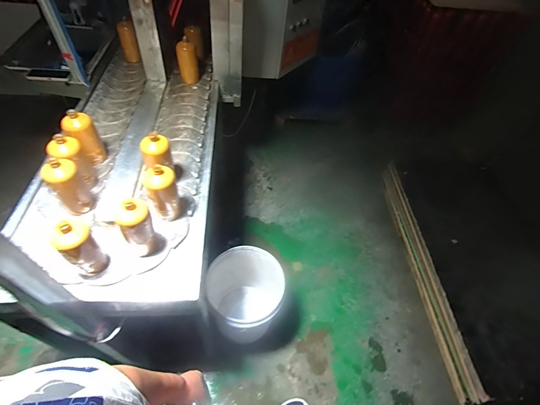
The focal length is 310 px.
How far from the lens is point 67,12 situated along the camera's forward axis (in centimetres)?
161.2

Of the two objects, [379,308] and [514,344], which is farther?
[379,308]

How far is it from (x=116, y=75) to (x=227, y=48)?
529 mm

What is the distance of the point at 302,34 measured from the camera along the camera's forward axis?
1.61m

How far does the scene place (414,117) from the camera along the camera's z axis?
6.784 ft

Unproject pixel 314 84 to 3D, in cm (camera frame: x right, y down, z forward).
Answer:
(31.7, -84.3, 219.7)

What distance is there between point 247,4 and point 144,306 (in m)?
1.30

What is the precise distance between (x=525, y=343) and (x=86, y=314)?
152.6cm

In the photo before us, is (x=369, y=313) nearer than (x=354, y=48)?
Yes

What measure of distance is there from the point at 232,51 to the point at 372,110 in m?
1.24

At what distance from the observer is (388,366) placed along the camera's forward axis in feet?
4.45

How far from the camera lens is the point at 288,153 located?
2284 millimetres

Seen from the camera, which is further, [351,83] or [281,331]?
[351,83]

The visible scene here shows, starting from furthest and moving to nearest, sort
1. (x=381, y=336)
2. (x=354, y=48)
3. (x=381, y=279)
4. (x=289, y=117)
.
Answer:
(x=289, y=117) > (x=354, y=48) > (x=381, y=279) > (x=381, y=336)

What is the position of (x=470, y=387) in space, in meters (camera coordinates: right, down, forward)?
(0.749, 0.690, 1.145)

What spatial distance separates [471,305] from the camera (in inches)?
50.38

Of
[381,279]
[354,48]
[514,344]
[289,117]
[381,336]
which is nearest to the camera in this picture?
[514,344]

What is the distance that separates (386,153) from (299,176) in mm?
642

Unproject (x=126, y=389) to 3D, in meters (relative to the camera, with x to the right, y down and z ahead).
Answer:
(-0.110, 0.144, 0.236)

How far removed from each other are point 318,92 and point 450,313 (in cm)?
162.6

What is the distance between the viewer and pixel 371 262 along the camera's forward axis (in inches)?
66.07

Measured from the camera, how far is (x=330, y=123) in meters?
2.30

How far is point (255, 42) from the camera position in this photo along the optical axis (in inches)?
58.88
